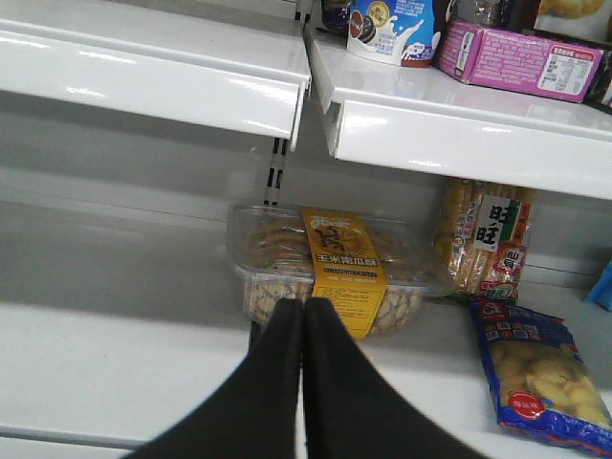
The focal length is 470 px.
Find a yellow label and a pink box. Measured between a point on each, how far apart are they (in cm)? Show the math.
Yellow label: pixel (349, 274), depth ≈ 46.6 cm
Pink box: pixel (502, 59), depth ≈ 31.0 cm
Offset across the image ≈ 18.1 cm
Depth offset = 46.6 - 31.0 = 15.6 cm
Distance = √(offset across the image² + depth offset²) = √(18.1² + 15.6²) = 23.9 cm
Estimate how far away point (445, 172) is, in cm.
23.6
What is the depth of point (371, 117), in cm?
22.8
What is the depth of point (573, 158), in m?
0.24
